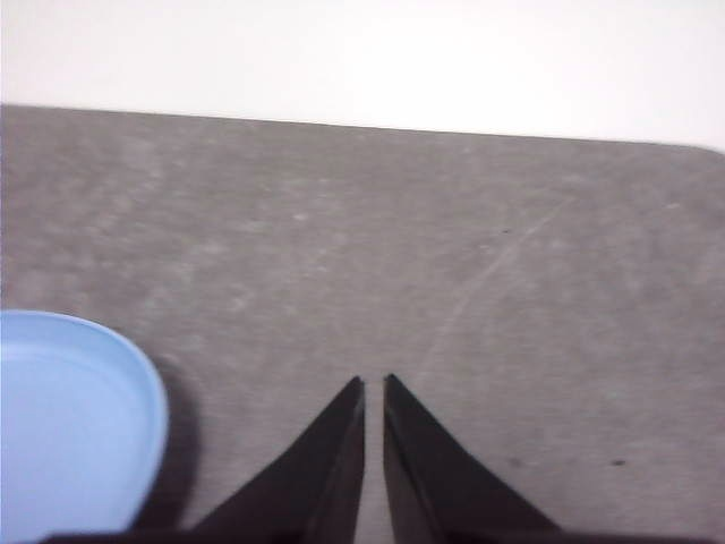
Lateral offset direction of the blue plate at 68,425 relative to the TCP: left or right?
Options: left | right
left
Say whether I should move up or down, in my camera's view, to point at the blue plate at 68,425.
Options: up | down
down
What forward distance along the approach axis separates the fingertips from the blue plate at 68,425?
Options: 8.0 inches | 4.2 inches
4.2 inches
